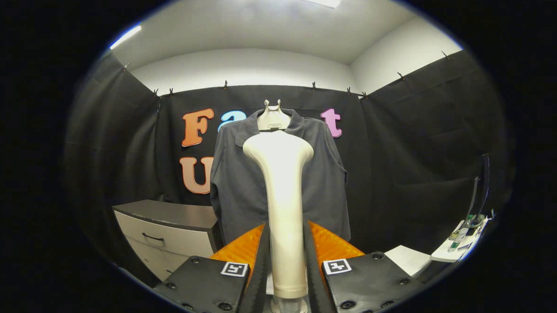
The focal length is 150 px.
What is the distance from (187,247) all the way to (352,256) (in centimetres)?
53.4

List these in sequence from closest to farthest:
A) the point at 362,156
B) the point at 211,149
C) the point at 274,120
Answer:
1. the point at 274,120
2. the point at 211,149
3. the point at 362,156

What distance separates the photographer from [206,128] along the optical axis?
1.061 meters

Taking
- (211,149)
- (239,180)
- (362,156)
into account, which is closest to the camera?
(239,180)

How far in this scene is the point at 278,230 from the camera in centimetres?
11.6

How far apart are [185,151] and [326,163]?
101.6 cm

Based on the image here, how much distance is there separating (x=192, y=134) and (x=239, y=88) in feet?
1.932

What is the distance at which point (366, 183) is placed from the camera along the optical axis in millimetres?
1109

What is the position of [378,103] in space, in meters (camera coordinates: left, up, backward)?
(-0.912, 0.572, -1.122)

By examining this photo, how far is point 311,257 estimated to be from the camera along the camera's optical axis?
0.246 ft

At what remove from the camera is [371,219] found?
3.360 feet

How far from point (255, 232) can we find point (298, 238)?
3.8 cm

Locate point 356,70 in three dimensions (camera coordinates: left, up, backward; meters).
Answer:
(-1.033, 1.351, -1.560)

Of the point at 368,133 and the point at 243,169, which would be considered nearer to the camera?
the point at 243,169

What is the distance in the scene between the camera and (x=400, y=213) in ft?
2.631

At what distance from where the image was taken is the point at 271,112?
20.92 inches

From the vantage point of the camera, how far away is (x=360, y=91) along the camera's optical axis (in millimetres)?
1466

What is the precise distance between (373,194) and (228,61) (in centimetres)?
212.6

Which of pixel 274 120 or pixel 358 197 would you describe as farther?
pixel 358 197

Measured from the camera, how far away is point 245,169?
17.69 inches

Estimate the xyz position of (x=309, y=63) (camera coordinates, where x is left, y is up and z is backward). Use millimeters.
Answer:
(-369, 1317, -1538)

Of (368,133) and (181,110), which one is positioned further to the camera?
(368,133)

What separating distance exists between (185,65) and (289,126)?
178.0cm
